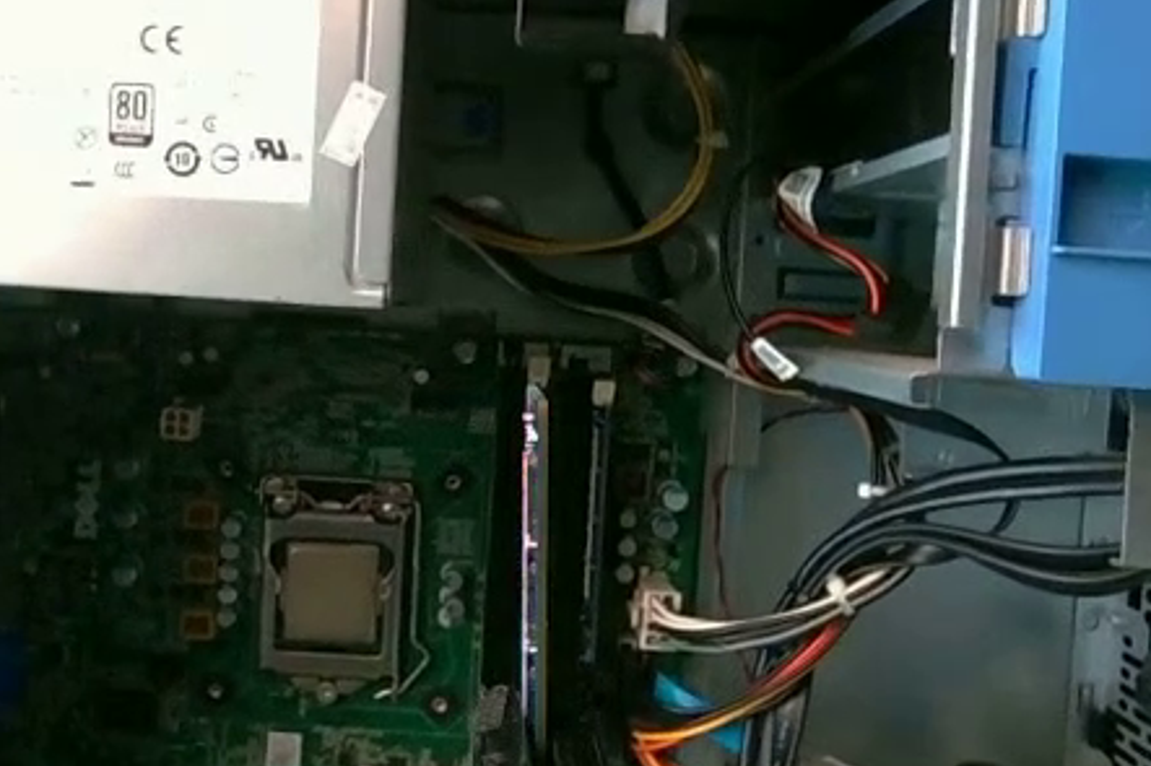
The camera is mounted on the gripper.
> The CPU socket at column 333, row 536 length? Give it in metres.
0.065 m.
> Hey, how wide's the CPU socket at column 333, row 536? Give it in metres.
0.047 m.
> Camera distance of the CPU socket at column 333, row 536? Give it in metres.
0.336 m.
